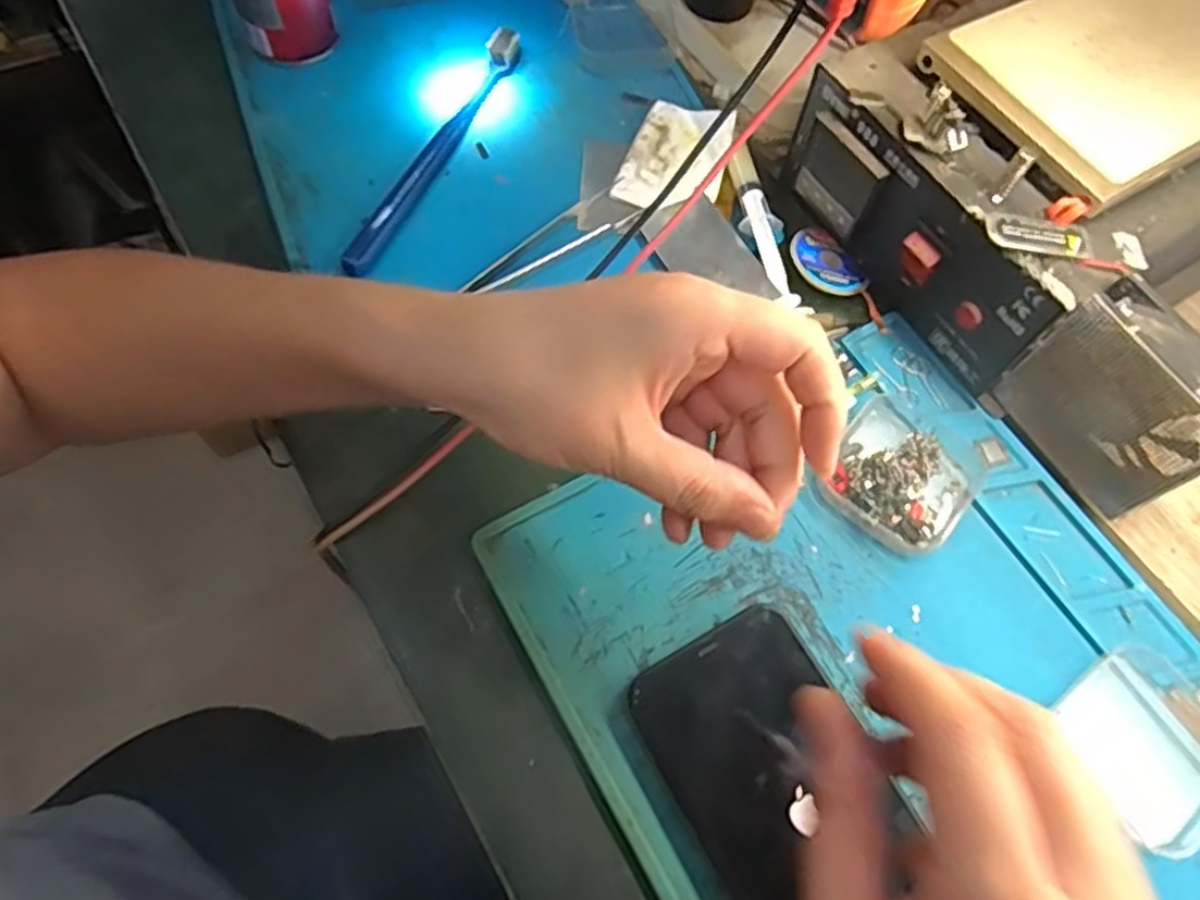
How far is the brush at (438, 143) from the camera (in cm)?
42.5
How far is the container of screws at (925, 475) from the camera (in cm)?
35.6
